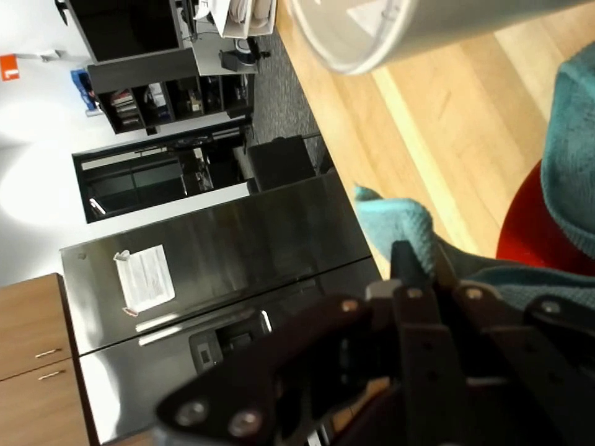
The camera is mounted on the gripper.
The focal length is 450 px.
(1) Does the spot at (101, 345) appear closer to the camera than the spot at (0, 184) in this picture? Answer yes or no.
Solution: Yes.
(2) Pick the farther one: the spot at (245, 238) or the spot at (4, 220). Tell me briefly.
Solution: The spot at (4, 220), it's more distant.
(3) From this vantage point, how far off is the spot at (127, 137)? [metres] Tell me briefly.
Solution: About 5.10 m from the camera.
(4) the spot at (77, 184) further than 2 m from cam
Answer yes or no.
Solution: Yes.
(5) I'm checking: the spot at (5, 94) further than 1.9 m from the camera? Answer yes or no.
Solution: Yes.
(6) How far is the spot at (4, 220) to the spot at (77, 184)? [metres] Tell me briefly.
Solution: roughly 0.71 m
